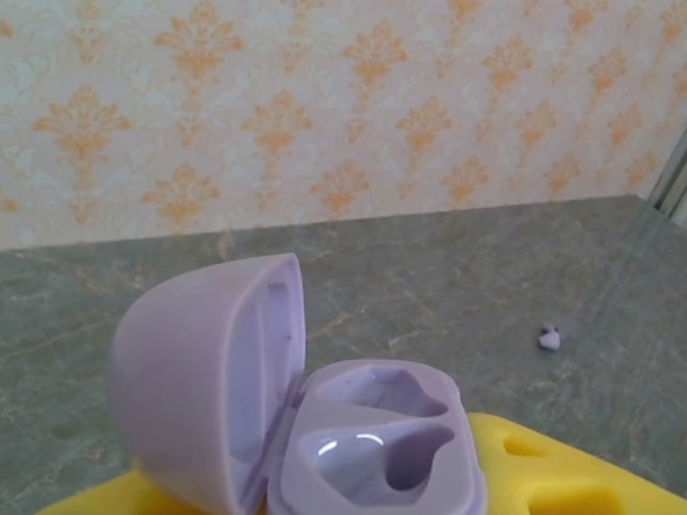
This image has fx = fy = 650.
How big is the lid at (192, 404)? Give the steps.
Physical size ≈ 2.6 cm
Edges: (165, 488), (239, 261)
Size in pixels = √((239 − 165)² + (488 − 261)²) = 239 px
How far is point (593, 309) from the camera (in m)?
0.581
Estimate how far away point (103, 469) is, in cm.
33.9
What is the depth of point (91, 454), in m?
0.343
